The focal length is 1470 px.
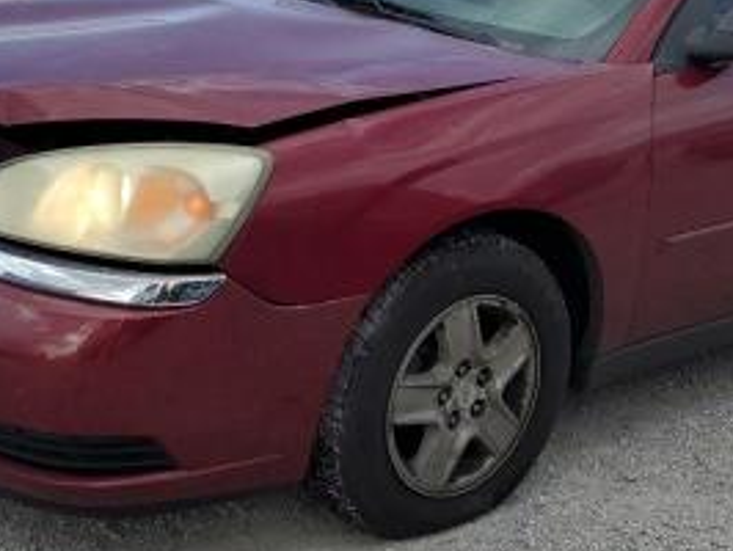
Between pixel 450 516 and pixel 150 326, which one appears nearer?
pixel 150 326

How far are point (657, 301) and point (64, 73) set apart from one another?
154cm

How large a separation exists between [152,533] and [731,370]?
1.95m

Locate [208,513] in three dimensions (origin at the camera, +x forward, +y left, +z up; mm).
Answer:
(3420, 357, -539)

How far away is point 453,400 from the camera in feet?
10.6

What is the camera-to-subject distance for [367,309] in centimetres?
301

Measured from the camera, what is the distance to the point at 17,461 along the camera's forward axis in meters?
2.88

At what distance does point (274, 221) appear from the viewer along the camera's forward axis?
2.82 meters

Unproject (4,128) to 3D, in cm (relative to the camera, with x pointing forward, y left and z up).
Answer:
(288, 69, 29)

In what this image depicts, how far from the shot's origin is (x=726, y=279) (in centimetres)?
378

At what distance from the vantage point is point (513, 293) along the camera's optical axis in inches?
127

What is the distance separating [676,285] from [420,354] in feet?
2.76

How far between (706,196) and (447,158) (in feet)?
2.90

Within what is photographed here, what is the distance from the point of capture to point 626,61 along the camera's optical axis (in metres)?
3.43

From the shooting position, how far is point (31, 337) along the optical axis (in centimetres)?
274

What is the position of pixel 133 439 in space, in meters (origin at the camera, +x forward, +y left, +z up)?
(2.83, 0.43, -0.31)

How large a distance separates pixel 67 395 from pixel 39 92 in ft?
1.97

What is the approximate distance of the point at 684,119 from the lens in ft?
11.5

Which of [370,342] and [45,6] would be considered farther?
[45,6]

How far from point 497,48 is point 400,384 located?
87 cm
